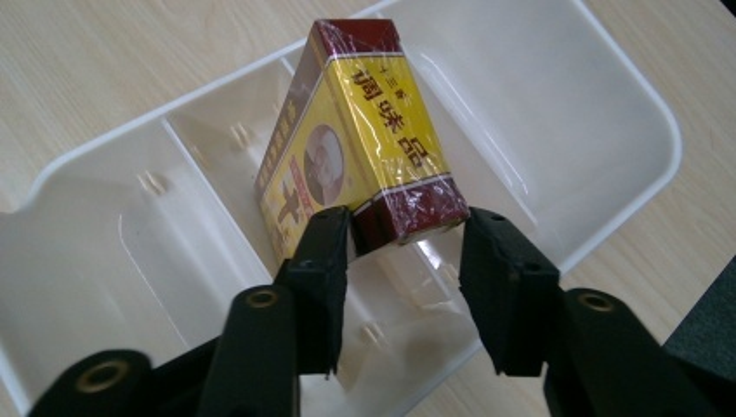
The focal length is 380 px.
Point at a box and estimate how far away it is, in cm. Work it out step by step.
Pixel: (365, 148)
Endpoints: (309, 43), (377, 247)
Apparent size = sqrt((377 - 309)^2 + (247 - 43)^2) = 215 px
Actual size ≈ 5.3 cm
Depth = focal length * actual size / apparent size = 380 * 5.3 / 215 = 9.4 cm
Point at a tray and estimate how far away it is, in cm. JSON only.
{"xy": [625, 105], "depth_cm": 16.2}
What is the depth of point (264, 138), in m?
0.211
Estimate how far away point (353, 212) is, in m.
0.097
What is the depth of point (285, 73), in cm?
19.3
